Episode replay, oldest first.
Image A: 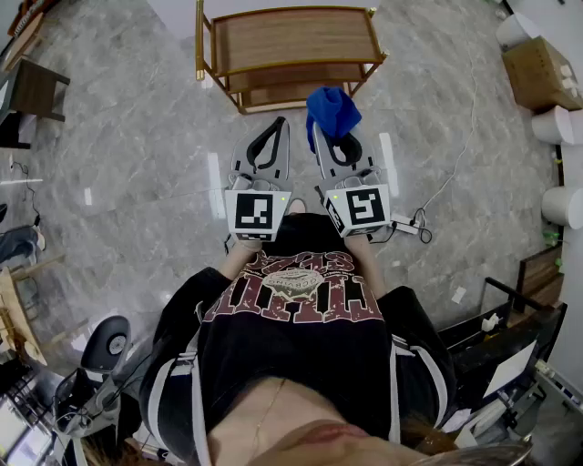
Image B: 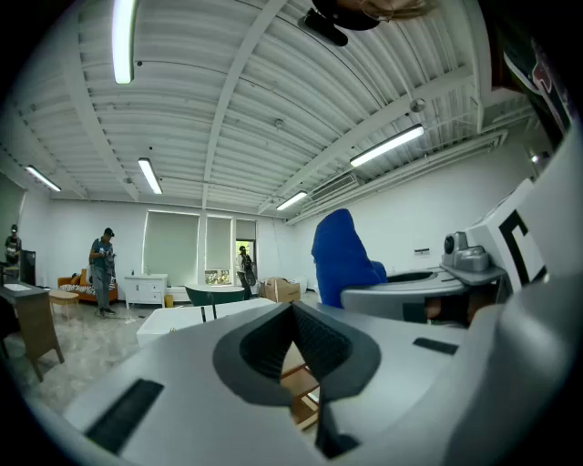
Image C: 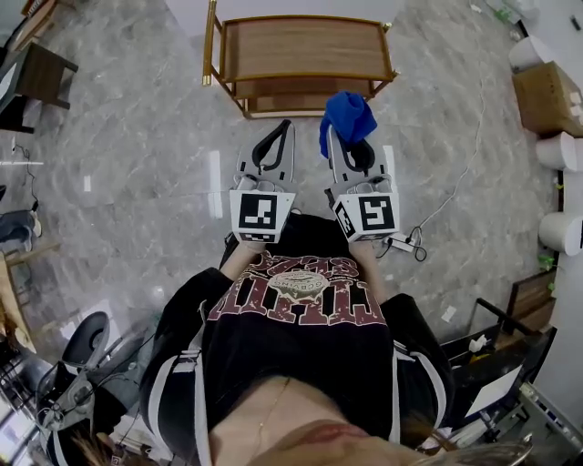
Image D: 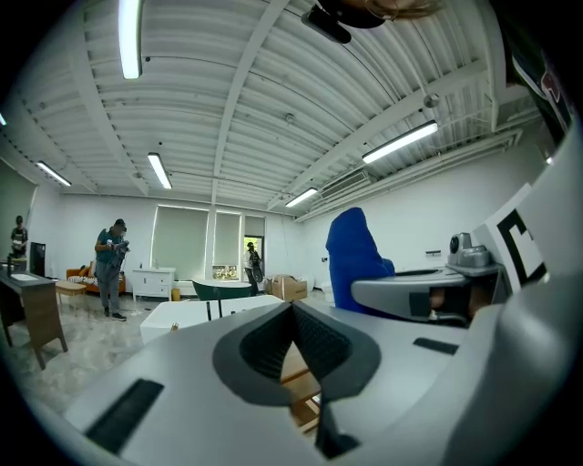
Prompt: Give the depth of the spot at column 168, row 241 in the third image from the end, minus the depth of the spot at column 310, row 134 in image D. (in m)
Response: 1.24

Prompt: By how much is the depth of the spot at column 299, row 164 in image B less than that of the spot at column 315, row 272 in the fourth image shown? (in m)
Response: 2.13

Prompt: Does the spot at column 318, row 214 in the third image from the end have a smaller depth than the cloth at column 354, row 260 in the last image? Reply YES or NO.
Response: NO.

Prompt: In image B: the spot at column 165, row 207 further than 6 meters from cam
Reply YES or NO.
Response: NO.

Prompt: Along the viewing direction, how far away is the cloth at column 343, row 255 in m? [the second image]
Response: 0.13

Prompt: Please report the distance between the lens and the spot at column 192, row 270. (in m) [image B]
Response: 3.40

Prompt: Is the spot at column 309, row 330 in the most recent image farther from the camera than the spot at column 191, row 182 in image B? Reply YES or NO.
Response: NO.

